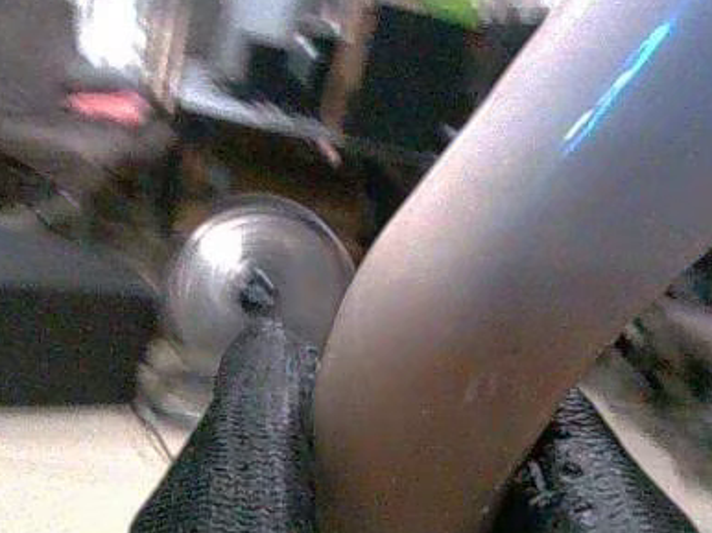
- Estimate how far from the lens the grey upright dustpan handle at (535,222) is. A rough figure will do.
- Maybe 0.06 m.
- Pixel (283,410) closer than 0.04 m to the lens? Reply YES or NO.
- NO
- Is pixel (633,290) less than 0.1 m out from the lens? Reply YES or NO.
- YES
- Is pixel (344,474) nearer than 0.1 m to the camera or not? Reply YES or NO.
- YES
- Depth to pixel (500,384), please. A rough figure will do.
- Estimated at 0.06 m.
